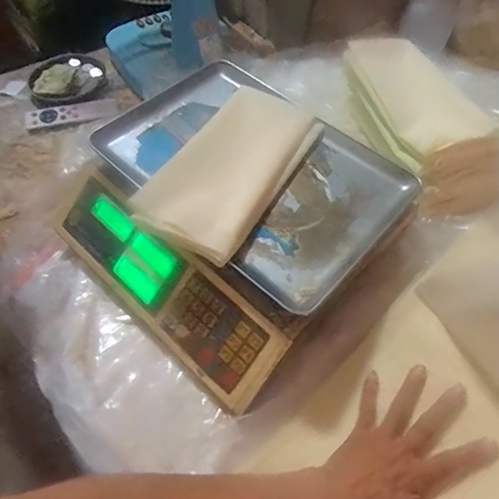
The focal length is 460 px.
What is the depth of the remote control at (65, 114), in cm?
78.8
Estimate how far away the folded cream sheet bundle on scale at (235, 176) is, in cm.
52.3
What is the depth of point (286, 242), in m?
0.497
